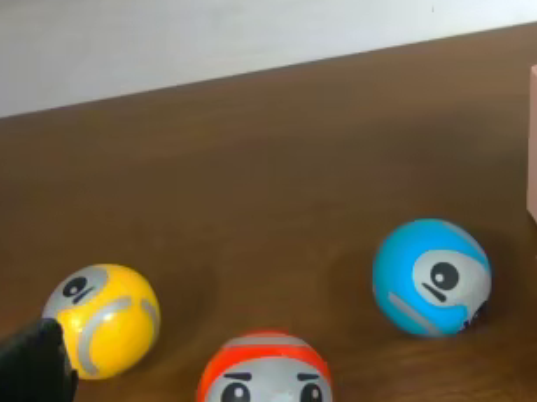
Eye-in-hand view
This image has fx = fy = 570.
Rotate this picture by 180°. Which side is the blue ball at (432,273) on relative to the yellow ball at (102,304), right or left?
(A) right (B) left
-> B
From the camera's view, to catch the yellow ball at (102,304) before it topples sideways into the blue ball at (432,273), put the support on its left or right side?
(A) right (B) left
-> A
